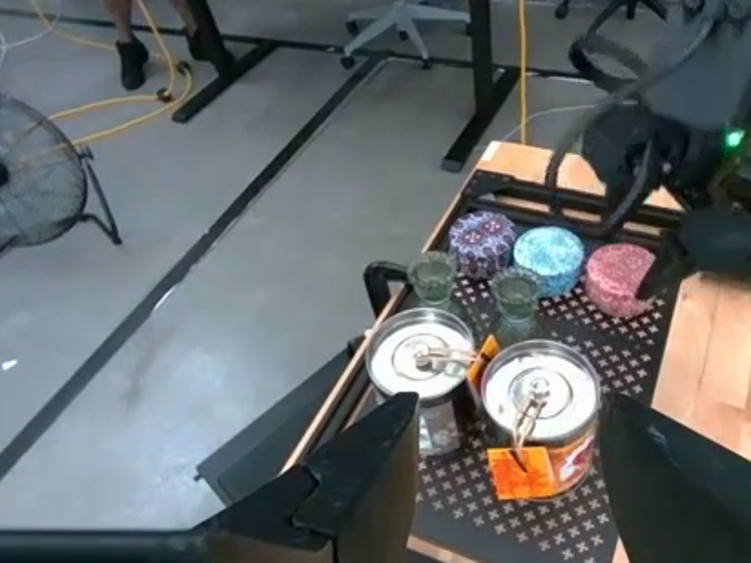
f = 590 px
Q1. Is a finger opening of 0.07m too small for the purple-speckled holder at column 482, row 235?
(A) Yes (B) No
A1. B

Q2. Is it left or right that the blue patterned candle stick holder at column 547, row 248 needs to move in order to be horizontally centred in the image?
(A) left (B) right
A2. A

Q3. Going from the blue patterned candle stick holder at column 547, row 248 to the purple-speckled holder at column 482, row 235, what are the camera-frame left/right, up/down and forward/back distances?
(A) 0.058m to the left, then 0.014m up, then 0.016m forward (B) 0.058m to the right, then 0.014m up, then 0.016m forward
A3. A

